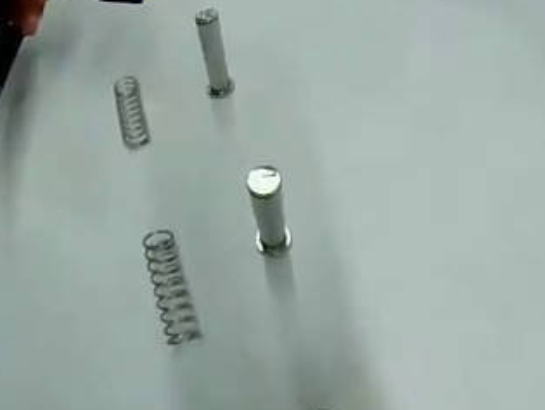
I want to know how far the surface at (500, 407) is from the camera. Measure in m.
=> 0.130 meters
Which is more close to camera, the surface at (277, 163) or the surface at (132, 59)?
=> The surface at (277, 163)
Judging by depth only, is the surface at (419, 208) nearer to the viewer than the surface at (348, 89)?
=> Yes
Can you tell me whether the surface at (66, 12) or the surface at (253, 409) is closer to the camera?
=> The surface at (253, 409)
